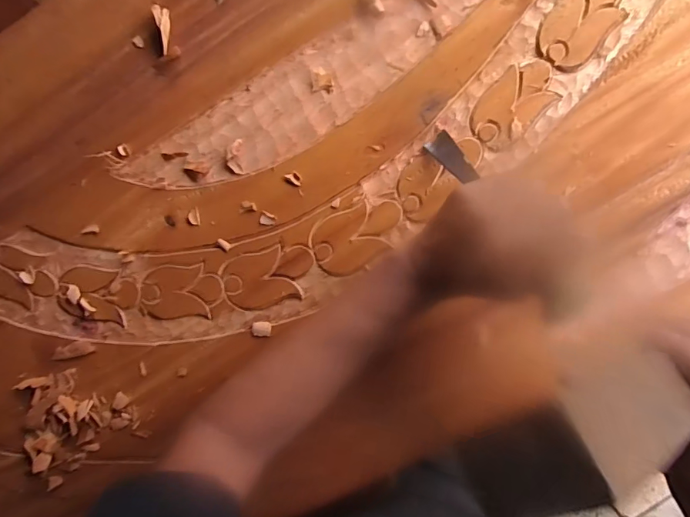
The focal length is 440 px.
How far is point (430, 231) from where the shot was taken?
0.369m

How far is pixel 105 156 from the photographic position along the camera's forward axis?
44.4 cm

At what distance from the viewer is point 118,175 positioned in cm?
45.9

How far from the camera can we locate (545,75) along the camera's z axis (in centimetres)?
41.0

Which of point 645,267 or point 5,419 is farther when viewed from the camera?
point 5,419

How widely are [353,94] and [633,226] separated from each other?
28.4 centimetres

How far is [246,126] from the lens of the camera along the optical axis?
1.460 feet

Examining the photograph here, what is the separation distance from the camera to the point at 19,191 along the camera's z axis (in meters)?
0.480

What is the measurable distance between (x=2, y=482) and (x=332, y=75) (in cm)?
55.3

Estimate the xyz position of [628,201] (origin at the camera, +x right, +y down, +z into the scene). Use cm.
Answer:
(25.2, -5.0, 40.0)

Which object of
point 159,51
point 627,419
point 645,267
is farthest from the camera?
point 159,51

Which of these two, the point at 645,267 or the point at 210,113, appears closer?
the point at 645,267

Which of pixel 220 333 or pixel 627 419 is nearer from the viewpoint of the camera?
pixel 627 419

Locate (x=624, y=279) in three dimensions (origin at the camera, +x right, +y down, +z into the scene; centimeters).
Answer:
(24.9, 1.9, 39.7)

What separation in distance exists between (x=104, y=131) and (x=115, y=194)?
0.066m

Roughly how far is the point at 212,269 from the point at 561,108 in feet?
1.202

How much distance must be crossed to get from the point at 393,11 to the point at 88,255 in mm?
392

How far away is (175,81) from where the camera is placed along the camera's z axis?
1.482 ft

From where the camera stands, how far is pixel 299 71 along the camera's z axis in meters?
0.439

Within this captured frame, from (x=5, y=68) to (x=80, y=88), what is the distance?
0.073m

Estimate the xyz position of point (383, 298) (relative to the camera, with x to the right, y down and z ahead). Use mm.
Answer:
(32, 34, 371)

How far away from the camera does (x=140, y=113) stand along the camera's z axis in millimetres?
458

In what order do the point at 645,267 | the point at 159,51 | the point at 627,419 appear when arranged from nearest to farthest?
the point at 627,419 < the point at 645,267 < the point at 159,51
